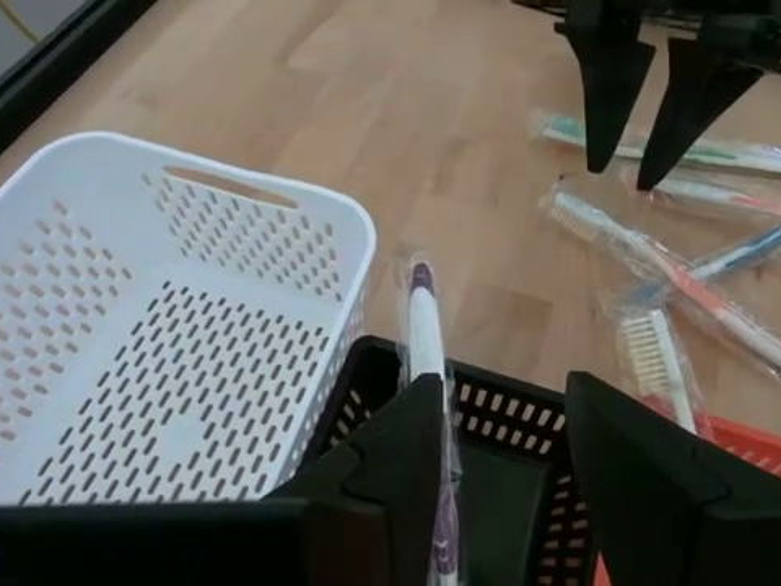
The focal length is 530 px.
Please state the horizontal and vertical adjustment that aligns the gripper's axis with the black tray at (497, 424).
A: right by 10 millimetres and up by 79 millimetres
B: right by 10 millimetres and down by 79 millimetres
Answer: B
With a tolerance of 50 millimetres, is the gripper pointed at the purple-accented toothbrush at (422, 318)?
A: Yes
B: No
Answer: A
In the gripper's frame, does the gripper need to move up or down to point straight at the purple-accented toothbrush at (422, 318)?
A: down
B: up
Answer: A
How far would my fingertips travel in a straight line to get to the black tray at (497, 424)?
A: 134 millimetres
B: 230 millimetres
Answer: A
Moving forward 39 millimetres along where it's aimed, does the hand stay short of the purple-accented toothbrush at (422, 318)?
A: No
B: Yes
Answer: B
